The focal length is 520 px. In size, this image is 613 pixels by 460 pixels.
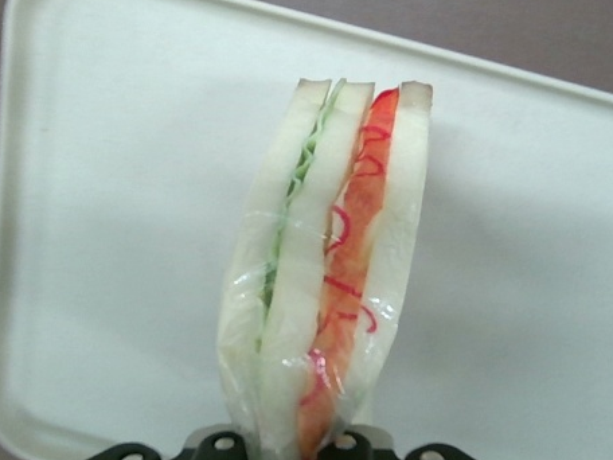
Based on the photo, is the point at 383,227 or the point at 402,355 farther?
the point at 402,355

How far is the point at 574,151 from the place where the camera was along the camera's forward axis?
0.228m

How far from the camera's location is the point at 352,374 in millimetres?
121

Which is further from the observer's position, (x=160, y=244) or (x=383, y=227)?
(x=160, y=244)

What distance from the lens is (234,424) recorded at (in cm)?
12.3

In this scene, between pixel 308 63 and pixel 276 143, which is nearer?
pixel 276 143

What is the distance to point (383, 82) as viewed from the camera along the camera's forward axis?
0.762 ft

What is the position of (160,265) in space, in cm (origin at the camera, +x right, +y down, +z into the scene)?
(-7.5, 1.8, 27.3)

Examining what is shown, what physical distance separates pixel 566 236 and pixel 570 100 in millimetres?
62

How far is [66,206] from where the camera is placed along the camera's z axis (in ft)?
0.893

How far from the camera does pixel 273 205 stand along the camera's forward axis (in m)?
0.144

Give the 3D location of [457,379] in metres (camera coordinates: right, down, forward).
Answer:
(0.078, 0.078, 0.264)

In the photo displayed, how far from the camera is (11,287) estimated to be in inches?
11.37

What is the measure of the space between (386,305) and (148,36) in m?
0.183

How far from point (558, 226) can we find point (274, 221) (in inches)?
6.26

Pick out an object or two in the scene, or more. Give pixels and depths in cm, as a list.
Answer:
- sandwich (330, 268): 13.2 cm
- cream-beige tray (108, 174): 26.4 cm

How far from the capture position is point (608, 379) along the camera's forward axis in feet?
0.827

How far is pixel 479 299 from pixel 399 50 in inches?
4.87
